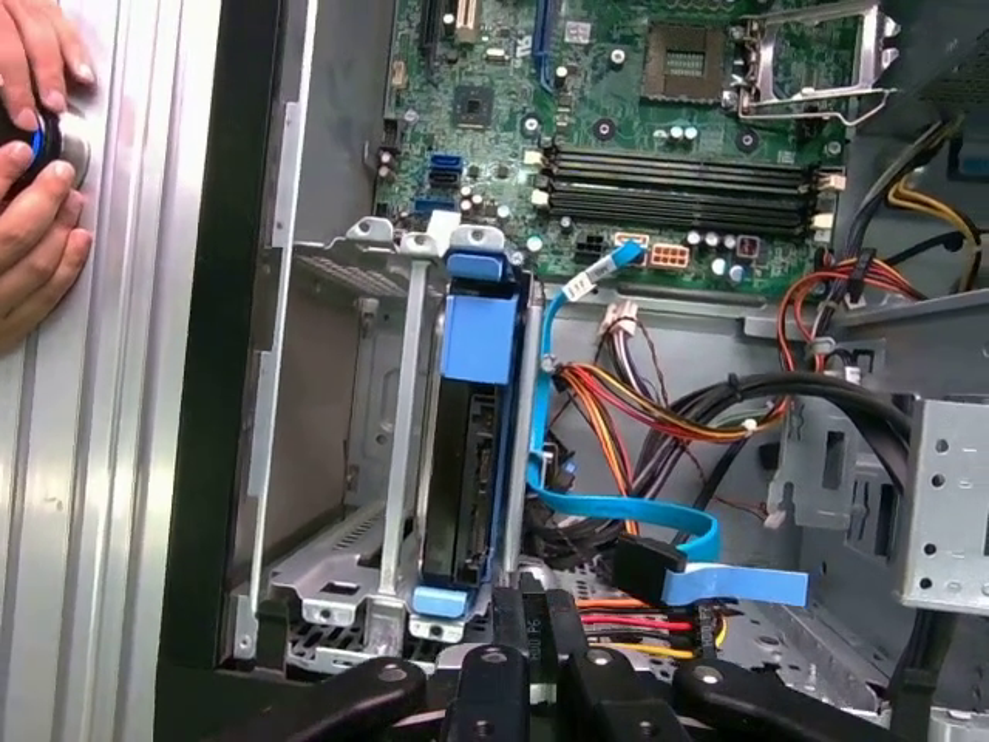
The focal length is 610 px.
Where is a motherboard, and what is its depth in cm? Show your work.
Location: (575, 124)
Endpoints: (380, 149), (844, 149)
Apparent span = 844 - 380 = 464 px
Actual span ≈ 24.2 cm
Depth = focal length * actual span / apparent span = 610 * 24.2 / 464 = 31.8 cm
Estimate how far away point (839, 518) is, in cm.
27.4
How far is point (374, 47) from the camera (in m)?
0.31
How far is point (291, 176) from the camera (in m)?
0.18
